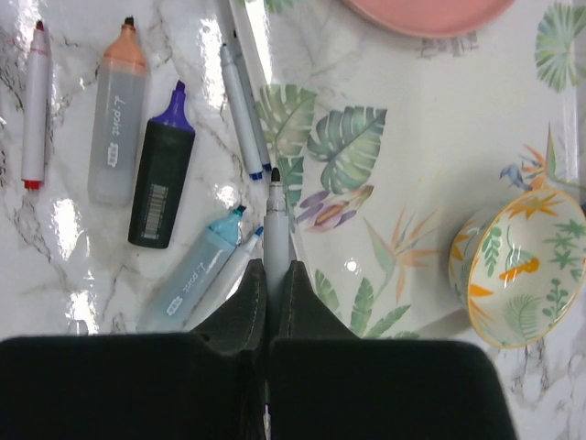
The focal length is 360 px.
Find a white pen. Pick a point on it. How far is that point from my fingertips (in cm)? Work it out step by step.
Where the fingertips would meet: at (280, 269), depth ≈ 14.9 cm
White pen: at (244, 132), depth ≈ 22.9 cm
Ahead = object depth − fingertip depth = 22.9 − 14.9 = 8.0 cm
Right of the fingertips ≈ -2.6 cm
Down from the fingertips ≈ -7.6 cm
Straight-line distance = √(ahead² + right² + down²) = √(8.0² + (-2.6)² + (-7.6)²) = 11.3 cm
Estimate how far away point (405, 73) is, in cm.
25.7
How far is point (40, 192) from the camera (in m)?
0.202
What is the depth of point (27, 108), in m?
0.189
